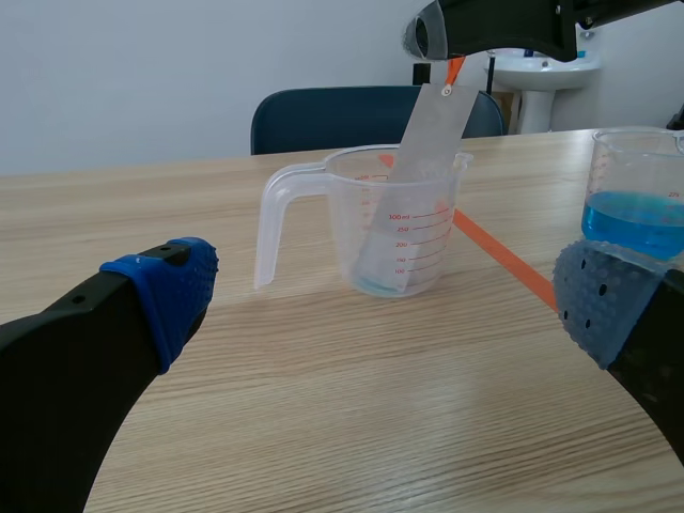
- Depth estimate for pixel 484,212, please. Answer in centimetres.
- It's 42.1 centimetres away.
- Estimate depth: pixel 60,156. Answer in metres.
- 0.967 metres from the camera.
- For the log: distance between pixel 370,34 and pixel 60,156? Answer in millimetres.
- It's about 1125 millimetres.
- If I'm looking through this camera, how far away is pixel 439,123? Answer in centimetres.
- Estimated at 29.2 centimetres.
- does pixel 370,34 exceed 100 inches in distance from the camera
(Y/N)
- N.
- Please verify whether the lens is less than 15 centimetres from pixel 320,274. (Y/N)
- N.
